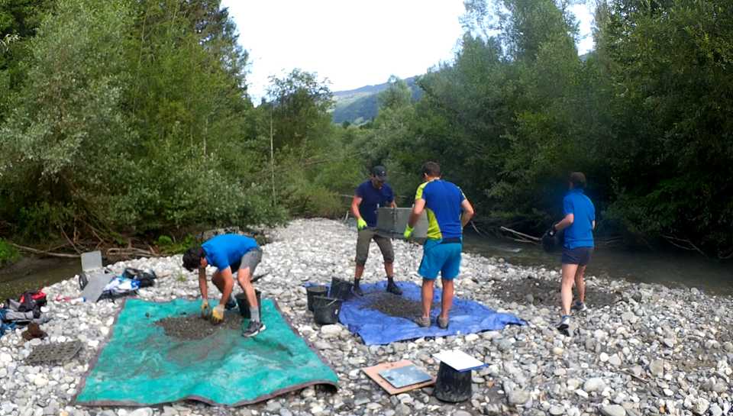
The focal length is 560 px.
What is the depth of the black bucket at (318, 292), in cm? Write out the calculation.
Endpoints: (313, 284), (313, 311)
Physical size ≈ 33.4 cm
Size in pixels = 311 − 284 = 27 px
Distance = focal length × physical size ÷ size in pixels = 560 × 33.4 ÷ 27 = 692.7 cm
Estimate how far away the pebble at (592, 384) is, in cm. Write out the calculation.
Endpoints: (582, 386), (606, 385)
Physical size ≈ 20.7 cm
Size in pixels = √((606 − 582)² + (386 − 385)²) = 24 px
Distance = focal length × physical size ÷ size in pixels = 560 × 20.7 ÷ 24 = 483.0 cm
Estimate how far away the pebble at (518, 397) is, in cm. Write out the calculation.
Endpoints: (507, 396), (529, 396)
Physical size ≈ 19.2 cm
Size in pixels = 529 − 507 = 22 px
Distance = focal length × physical size ÷ size in pixels = 560 × 19.2 ÷ 22 = 488.7 cm
